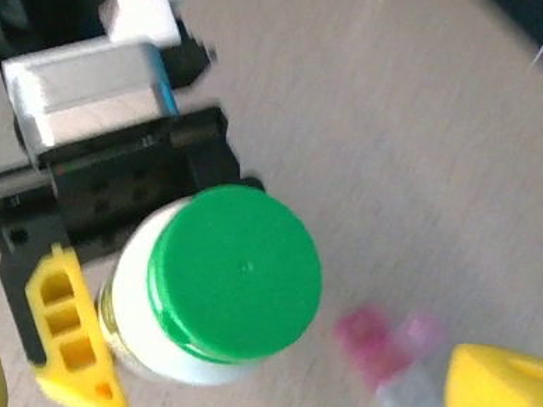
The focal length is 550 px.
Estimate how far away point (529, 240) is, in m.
0.526
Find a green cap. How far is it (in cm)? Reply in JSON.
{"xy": [235, 265], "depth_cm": 12.3}
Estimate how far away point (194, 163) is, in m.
0.215
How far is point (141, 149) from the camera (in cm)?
20.9
